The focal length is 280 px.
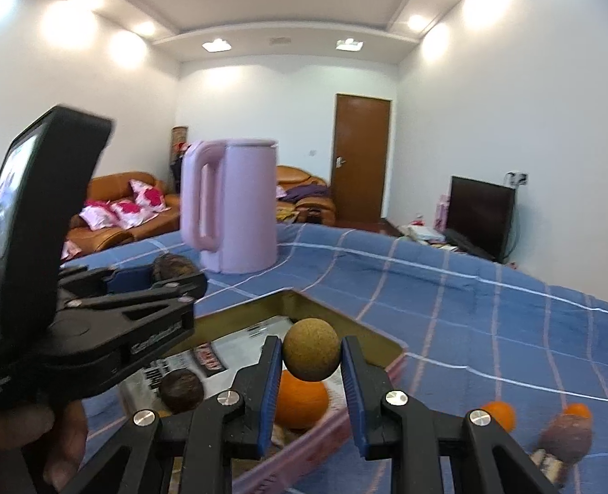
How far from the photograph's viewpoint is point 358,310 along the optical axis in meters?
0.347

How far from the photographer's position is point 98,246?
1.545m

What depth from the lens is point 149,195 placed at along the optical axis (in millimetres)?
2702

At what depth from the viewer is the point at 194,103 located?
395.7 centimetres

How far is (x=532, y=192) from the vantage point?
3.890ft

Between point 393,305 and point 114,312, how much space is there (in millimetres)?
338

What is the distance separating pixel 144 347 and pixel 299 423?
0.120 m

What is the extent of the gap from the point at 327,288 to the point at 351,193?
4.094m

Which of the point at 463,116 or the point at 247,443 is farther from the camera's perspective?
the point at 463,116

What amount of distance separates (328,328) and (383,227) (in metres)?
4.265

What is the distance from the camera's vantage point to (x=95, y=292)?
147 mm

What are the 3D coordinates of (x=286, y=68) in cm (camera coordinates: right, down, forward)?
(-28.6, -283.8, 381.6)

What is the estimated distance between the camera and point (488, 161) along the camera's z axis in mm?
1636

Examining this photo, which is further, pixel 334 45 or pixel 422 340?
pixel 334 45

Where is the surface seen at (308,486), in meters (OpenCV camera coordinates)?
(0.002, 0.146, 0.127)

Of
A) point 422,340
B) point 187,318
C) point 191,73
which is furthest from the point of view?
point 191,73

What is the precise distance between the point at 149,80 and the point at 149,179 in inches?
62.70

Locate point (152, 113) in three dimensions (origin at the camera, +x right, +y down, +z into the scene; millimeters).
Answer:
(-2211, -2014, 3373)

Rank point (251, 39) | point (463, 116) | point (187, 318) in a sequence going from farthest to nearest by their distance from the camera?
1. point (251, 39)
2. point (463, 116)
3. point (187, 318)

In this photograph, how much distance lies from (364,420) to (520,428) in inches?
8.50

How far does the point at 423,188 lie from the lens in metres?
2.895

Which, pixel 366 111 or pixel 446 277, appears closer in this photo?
pixel 446 277

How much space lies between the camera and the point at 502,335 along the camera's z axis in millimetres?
286
